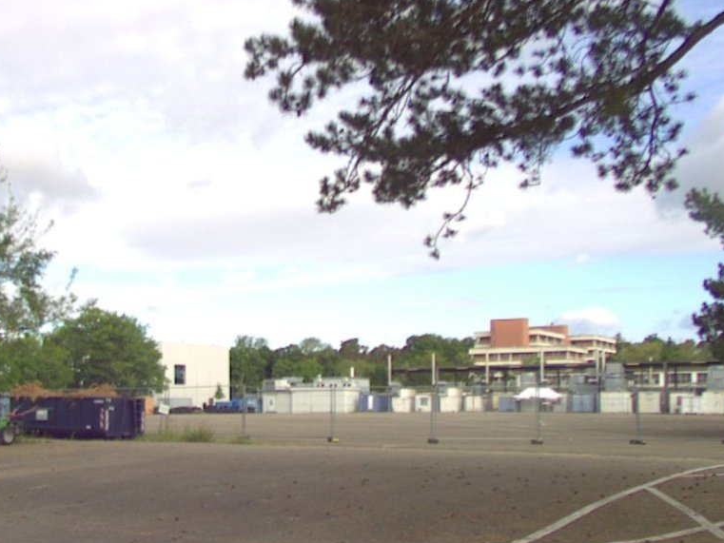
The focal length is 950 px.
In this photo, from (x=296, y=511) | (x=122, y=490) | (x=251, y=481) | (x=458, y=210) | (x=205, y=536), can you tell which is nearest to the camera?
(x=205, y=536)

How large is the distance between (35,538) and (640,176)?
431 inches

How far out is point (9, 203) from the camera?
27.0m

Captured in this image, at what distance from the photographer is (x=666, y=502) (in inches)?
495

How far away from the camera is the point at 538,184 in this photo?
42.5 ft

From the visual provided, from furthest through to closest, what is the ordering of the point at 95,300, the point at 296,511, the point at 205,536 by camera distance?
the point at 95,300 → the point at 296,511 → the point at 205,536

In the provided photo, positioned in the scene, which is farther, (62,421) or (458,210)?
(62,421)

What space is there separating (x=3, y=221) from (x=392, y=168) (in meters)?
16.0

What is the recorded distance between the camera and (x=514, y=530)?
10.2m

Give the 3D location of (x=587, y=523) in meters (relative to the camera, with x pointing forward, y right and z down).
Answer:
(10.66, 2.33, 2.62)

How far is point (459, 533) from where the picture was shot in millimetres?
10051

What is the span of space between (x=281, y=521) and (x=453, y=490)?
3.64 metres

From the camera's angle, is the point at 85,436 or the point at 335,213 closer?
the point at 335,213

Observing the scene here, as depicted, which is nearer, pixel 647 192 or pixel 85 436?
pixel 647 192

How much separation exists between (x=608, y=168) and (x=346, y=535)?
8306mm

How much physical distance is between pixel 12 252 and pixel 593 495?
51.2 ft

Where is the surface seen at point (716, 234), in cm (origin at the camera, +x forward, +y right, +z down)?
(4830, 1551, -142)

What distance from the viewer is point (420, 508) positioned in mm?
11920

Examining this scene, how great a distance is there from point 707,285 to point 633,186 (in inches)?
1171

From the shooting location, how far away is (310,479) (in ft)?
49.8

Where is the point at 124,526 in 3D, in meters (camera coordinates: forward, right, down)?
(10.22, -2.63, 2.77)

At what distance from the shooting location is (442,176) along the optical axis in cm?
1337

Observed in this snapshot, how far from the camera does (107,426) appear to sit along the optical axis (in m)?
32.8
